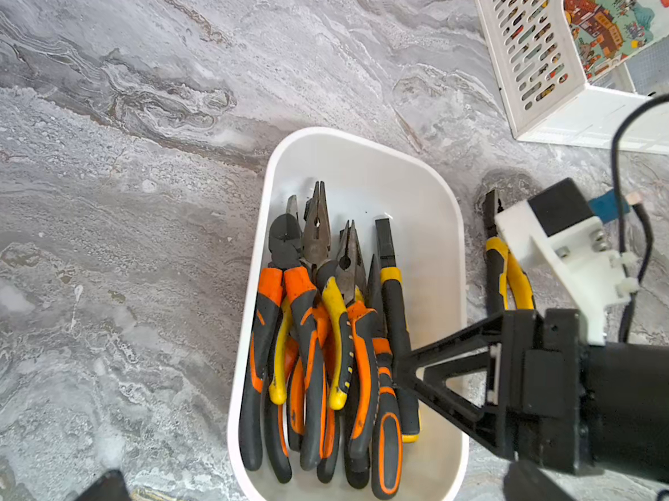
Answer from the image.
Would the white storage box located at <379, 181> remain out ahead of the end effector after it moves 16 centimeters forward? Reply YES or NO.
YES

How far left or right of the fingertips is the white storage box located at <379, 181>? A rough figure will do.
In the left-right direction, the white storage box located at <379, 181> is displaced from the claw by 5 centimeters right.

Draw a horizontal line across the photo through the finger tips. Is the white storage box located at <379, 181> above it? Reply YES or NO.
YES.

